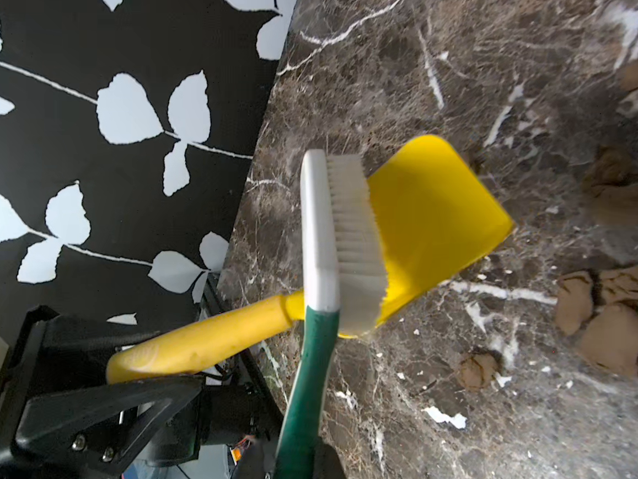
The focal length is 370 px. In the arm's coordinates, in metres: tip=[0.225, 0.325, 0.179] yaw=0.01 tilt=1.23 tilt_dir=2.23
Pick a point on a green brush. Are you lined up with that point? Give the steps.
Green brush: at (344, 273)
Where the gripper would land if lowered vertically: (599, 440)
Error right in the image ≈ -0.001 m
Error up in the image ≈ 0.051 m
Image right, in the arm's axes = (cos(yaw), sin(yaw)) = (cos(0.01), sin(0.01)) = (1.000, 0.010)
Image up, in the arm's axes = (-sin(yaw), cos(yaw)) = (-0.010, 1.000)
Move = error right × image right + error up × image up = -0.001 × (1.000, 0.010) + 0.051 × (-0.010, 1.000) = (-0.002, 0.051) m
New position = tip + move = (0.225, 0.325) + (-0.002, 0.051) = (0.223, 0.376) m
Distance to move = √((-0.002)² + 0.051²) = 0.051 m
Lined up (within 0.02 m)? 0.051 ≥ 0.02, so no
